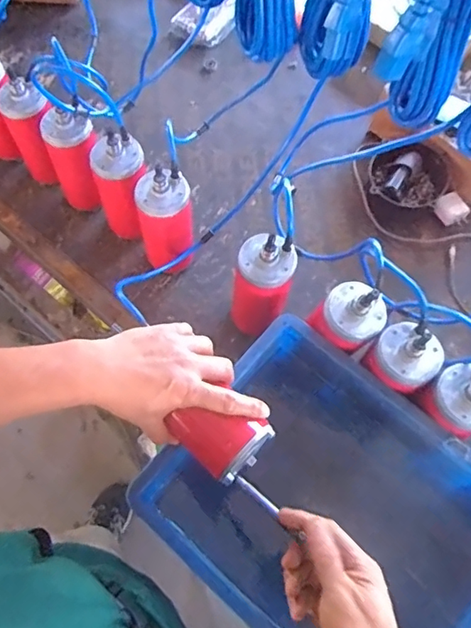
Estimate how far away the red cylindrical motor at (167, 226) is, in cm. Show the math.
Opposite edges: (159, 166), (170, 273)
True span ≈ 15.9 cm
Apparent span = √((170 - 159)² + (273 - 166)²) = 108 px
Focal length ≈ 500 px
Depth = focal length · true span / apparent span = 500 · 15.9 / 108 = 73.6 cm
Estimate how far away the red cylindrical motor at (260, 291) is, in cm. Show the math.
Opposite edges: (274, 234), (245, 334)
True span ≈ 14.0 cm
Apparent span = √((274 - 245)² + (334 - 234)²) = 104 px
Depth = focal length · true span / apparent span = 500 · 14.0 / 104 = 67.3 cm
